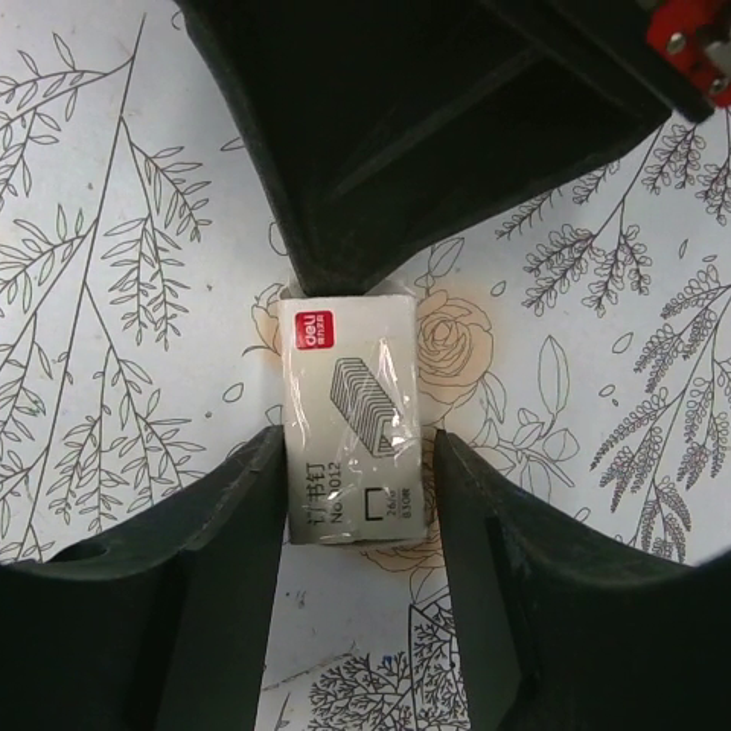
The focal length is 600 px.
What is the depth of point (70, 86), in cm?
13.8
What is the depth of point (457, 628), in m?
0.111
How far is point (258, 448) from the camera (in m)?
0.125
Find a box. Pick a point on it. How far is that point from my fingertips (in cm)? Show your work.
Where the fingertips would meet: at (361, 443), depth ≈ 14.9 cm
Box: at (354, 442), depth ≈ 13.1 cm
Forward = object depth − fingertip depth = 13.1 − 14.9 = -1.8 cm
Right of the fingertips ≈ -0.2 cm
Down from the fingertips ≈ -0.2 cm
Total distance = √(forward² + right² + down²) = √((-1.8)² + (-0.2)² + (-0.2)²) = 1.8 cm
